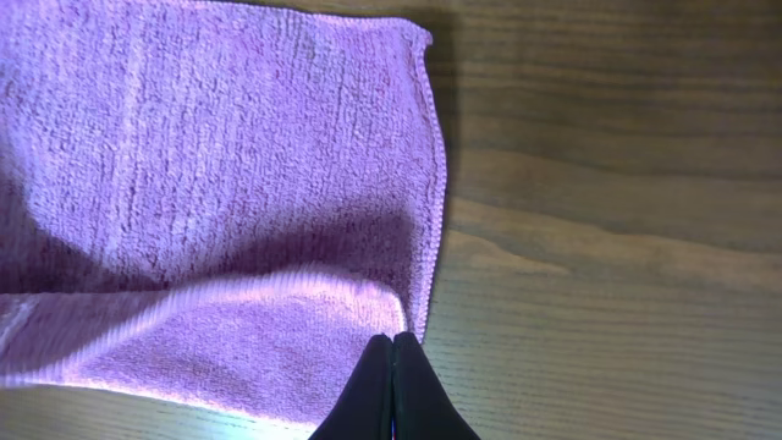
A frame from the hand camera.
the purple cloth at [224, 158] separation from fingertips: 5 in
